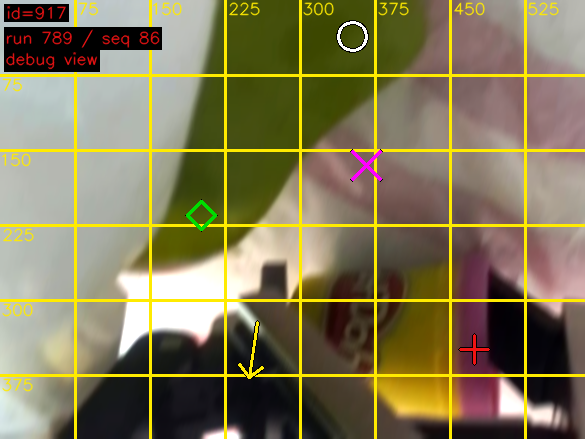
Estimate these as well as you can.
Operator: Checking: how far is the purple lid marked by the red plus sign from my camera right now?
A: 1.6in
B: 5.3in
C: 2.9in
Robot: B
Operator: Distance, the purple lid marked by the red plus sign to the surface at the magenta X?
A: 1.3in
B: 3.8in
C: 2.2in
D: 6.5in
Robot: C
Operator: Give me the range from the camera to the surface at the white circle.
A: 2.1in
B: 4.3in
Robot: B
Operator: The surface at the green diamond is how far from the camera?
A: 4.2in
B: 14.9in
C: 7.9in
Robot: A
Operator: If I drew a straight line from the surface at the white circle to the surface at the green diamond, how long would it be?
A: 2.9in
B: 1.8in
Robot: B
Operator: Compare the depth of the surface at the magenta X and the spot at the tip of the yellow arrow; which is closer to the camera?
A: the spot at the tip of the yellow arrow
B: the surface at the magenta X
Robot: A
